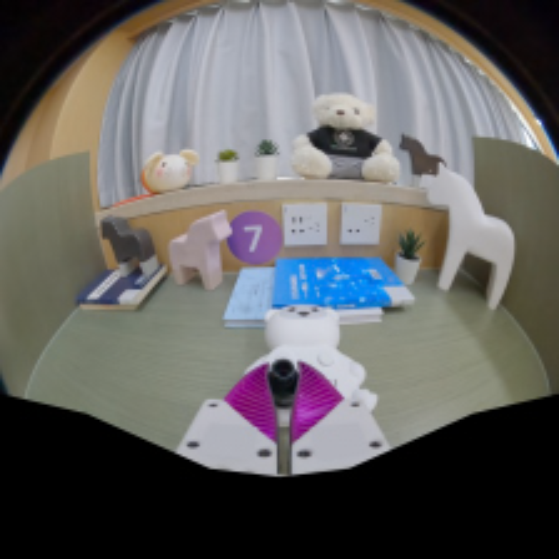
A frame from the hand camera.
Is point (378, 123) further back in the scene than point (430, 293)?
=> yep
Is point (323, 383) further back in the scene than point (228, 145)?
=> nope
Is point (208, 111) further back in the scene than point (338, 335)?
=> yep
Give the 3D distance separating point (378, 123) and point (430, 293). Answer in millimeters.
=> 756
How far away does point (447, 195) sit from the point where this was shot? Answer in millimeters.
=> 307
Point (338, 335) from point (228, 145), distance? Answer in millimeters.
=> 867
